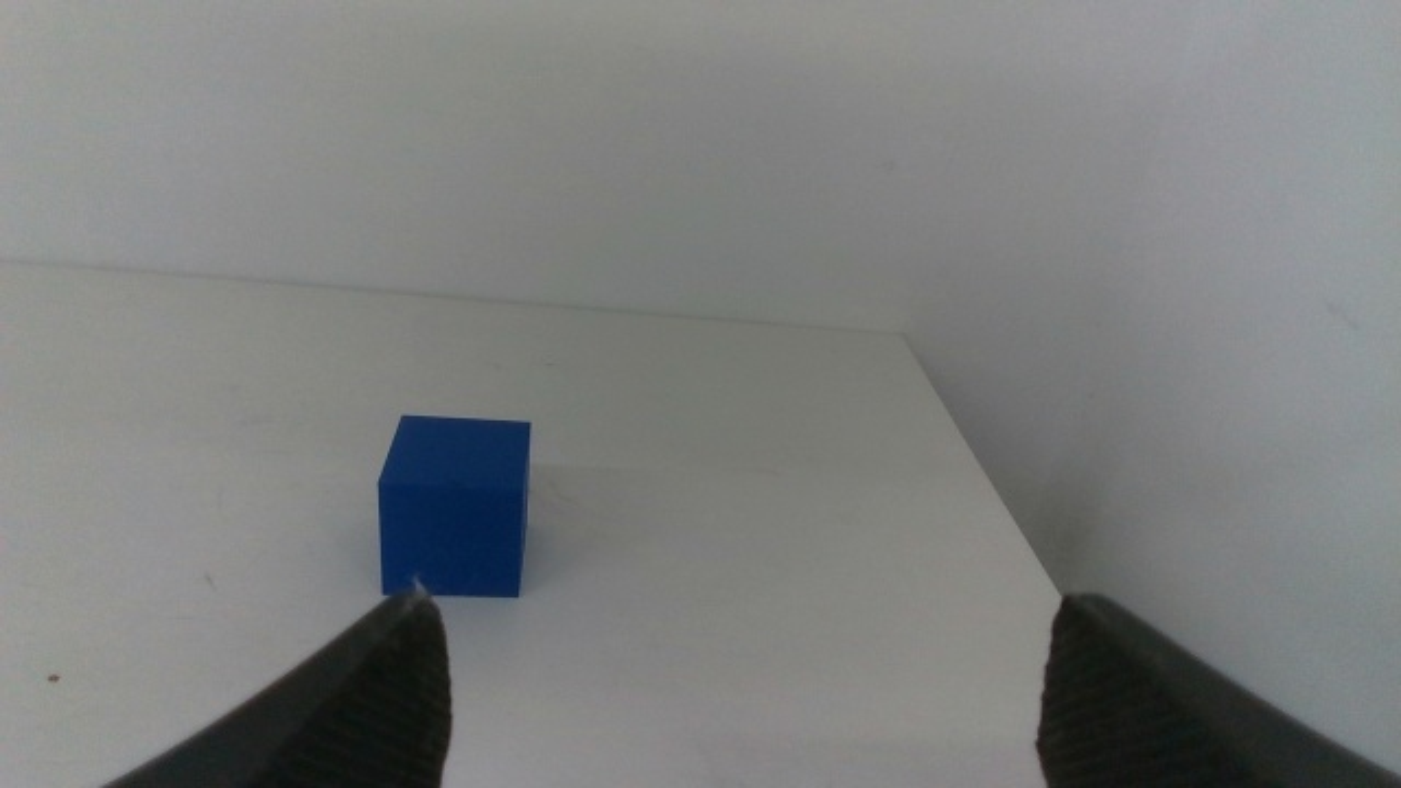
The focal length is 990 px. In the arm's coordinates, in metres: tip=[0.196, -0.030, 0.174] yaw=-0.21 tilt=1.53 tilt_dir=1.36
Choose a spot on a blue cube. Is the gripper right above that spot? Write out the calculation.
Blue cube: pixel (456, 508)
Going straight down, the gripper lands: below the picture
Gap right in the picture ≈ -0.084 m
Gap up in the picture ≈ 0.222 m
Picture right, in the arm's axes = (cos(yaw), sin(yaw)) = (cos(-0.21), sin(-0.21)) = (0.978, -0.208)
Picture up, in the arm's axes = (-sin(yaw), cos(yaw)) = (0.208, 0.978)
Move = gap right × picture right + gap up × picture up = -0.084 × (0.978, -0.208) + 0.222 × (0.208, 0.978) = (-0.036, 0.235) m
New position = tip + move = (0.196, -0.030) + (-0.036, 0.235) = (0.160, 0.205) m
Distance to move = √((-0.036)² + 0.235²) = 0.238 m
Lined up (within 0.02 m)? 0.238 ≥ 0.02, so no
